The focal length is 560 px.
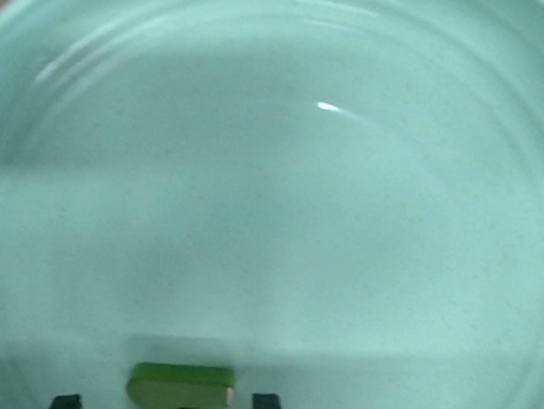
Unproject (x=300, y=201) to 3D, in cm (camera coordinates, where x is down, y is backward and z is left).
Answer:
(-0.1, -15.1, -0.7)

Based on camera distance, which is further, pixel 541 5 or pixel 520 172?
pixel 520 172

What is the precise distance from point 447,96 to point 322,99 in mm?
30

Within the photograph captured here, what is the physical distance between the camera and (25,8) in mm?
118

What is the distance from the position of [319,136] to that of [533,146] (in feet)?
0.17

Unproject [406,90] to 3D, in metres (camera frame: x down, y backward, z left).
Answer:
(-0.028, -0.143, -0.032)

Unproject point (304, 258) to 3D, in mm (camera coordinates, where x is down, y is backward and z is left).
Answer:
(15, -155, -9)

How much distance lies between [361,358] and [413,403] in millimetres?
21

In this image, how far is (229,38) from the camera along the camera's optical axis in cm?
13.8

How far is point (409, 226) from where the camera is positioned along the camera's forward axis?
15.3cm

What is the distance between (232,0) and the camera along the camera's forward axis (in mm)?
133

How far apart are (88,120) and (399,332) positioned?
0.337ft

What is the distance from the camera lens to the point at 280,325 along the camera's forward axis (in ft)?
0.53

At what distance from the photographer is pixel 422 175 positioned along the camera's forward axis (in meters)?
0.15

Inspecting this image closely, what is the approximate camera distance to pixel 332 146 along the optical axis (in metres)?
0.15

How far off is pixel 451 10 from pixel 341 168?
4.4 cm

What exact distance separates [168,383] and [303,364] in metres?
0.04

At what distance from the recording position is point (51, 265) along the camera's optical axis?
0.15 m

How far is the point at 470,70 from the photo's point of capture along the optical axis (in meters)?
0.14

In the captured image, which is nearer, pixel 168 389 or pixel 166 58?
pixel 166 58
